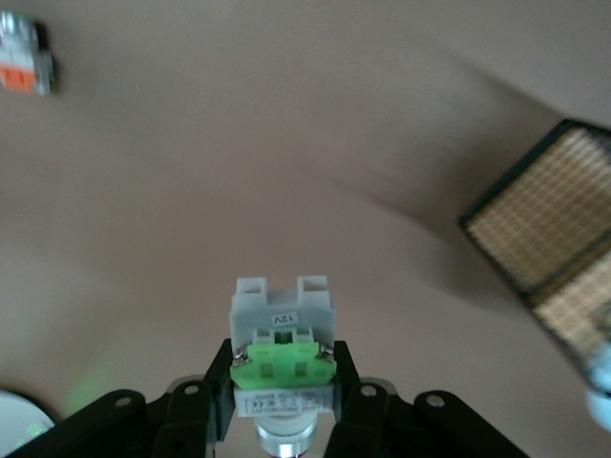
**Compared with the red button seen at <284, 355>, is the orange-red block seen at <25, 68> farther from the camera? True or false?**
True.

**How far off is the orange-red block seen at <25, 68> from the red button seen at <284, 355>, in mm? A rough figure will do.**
Around 381 millimetres.

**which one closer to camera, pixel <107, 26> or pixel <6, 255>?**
Pixel <107, 26>.

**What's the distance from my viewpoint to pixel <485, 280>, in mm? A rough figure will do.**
Around 485 millimetres.

